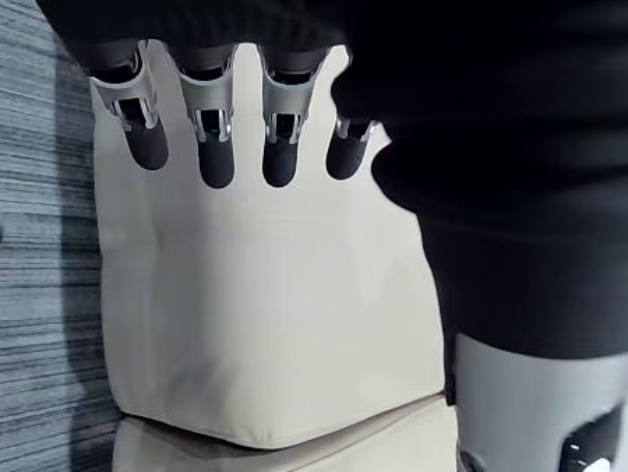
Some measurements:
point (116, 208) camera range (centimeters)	55.6
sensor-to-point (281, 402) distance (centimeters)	37.6
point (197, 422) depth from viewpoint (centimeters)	41.6
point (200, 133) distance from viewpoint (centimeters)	16.6
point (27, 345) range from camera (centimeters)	54.8
